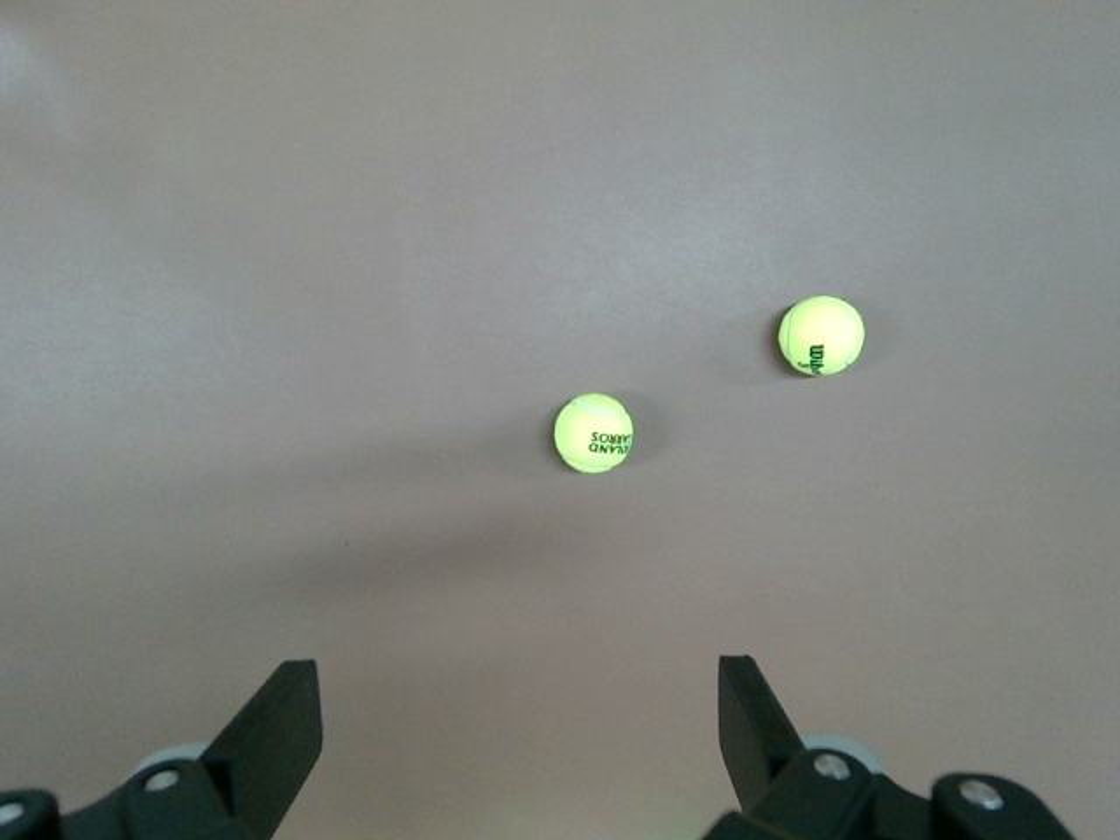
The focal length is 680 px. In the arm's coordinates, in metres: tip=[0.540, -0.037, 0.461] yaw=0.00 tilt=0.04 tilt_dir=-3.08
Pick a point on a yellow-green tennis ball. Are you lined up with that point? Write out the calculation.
Yellow-green tennis ball: pixel (592, 436)
Going straight down, the gripper lands at: (566, 435)
Error right in the image ≈ 0.022 m
Error up in the image ≈ -0.001 m
Image right, in the arm's axes = (cos(yaw), sin(yaw)) = (cos(0.00), sin(0.00)) = (1.000, 0.000)
Image up, in the arm's axes = (-sin(yaw), cos(yaw)) = (0.000, 1.000)
Move = error right · image right + error up · image up = 0.022 · (1.000, 0.000) + (-0.001) · (0.000, 1.000) = (0.022, -0.001) m
New position = tip + move = (0.540, -0.037) + (0.022, -0.001) = (0.562, -0.038) m
Distance to move = √(0.022² + (-0.001)²) = 0.022 m
Lined up (within 0.02 m)? 0.022 ≥ 0.02, so no
